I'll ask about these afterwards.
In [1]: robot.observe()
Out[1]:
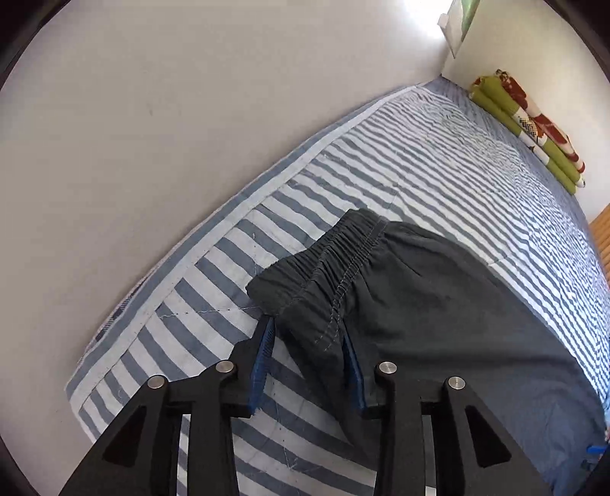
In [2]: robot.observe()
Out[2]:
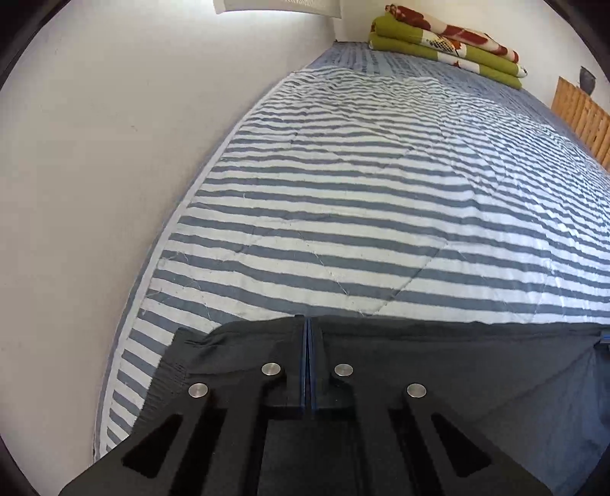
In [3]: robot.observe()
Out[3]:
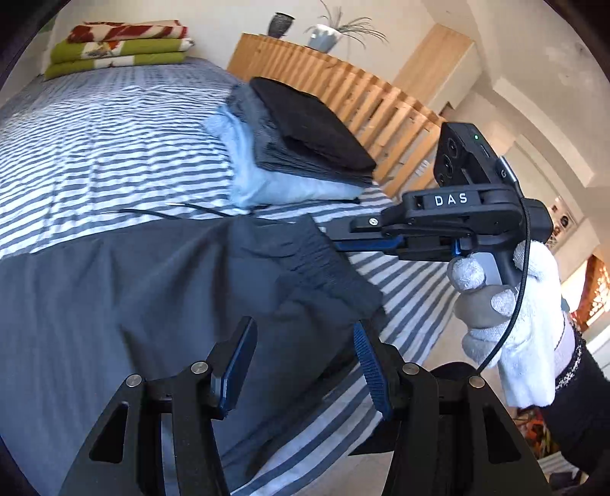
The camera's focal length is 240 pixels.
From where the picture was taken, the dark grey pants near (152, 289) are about 0.201 m away.
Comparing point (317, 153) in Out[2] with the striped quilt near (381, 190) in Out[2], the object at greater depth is point (317, 153) in Out[2].
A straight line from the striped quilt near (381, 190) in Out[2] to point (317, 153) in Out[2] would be 0.119 m long.
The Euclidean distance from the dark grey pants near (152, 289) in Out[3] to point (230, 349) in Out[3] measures 0.170 m.
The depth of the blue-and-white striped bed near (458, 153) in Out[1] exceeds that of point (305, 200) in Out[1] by 0.089 m.
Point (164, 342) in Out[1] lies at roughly 0.133 m from the camera.
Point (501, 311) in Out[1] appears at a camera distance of 0.146 m.
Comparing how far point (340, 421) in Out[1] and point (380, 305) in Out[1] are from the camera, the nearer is point (340, 421) in Out[1].
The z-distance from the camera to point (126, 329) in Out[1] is 0.134 m.
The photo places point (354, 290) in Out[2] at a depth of 0.201 m.
